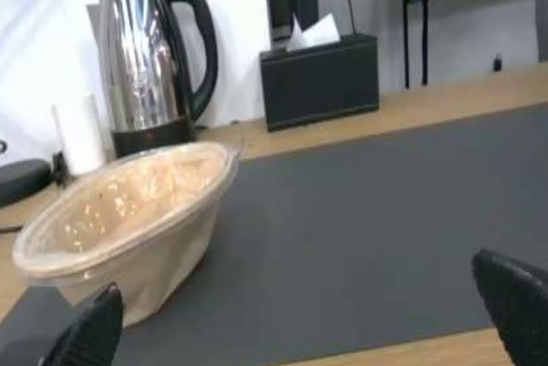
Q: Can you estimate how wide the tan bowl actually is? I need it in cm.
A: About 12.5 cm.
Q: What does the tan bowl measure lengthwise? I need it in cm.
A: About 18.9 cm.
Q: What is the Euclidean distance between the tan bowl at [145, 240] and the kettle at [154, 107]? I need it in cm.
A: About 48.1 cm.
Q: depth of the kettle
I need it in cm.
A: About 71.2 cm.
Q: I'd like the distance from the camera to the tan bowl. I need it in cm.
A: About 27.3 cm.
